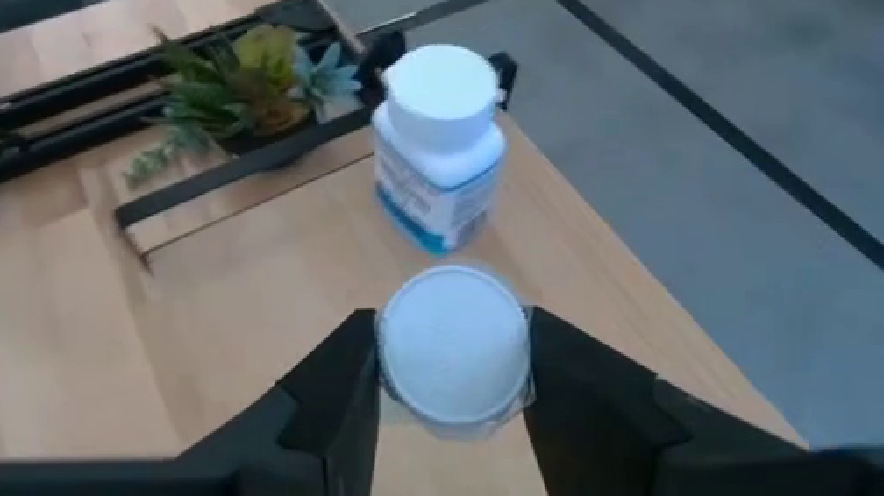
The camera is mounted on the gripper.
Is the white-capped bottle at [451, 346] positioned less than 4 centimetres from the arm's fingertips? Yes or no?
Yes
